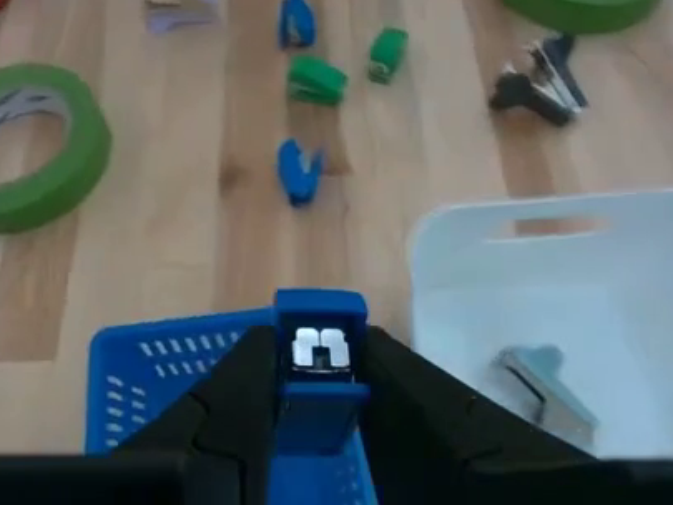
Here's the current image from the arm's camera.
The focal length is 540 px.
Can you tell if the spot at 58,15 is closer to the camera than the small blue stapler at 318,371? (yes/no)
no

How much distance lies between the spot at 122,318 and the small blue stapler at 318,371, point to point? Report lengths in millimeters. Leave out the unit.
228

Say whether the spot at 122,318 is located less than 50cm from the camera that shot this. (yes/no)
yes

